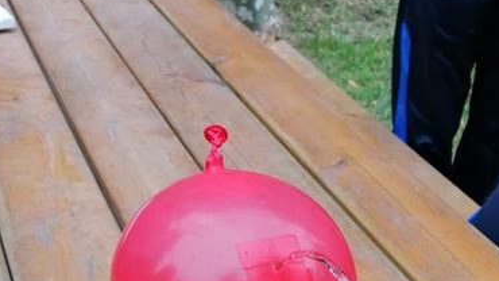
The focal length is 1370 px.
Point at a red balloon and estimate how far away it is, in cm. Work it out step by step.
Pixel: (229, 269)
Endpoints: (113, 261), (354, 280)
Span in pixels = sqrt((354 - 113)^2 + (280 - 261)^2) = 242 px
Real span ≈ 16.8 cm
Depth = focal length * real span / span in pixels = 1370 * 16.8 / 242 = 95.1 cm
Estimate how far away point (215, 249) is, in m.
0.938
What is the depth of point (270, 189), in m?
0.981
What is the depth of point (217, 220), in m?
0.946
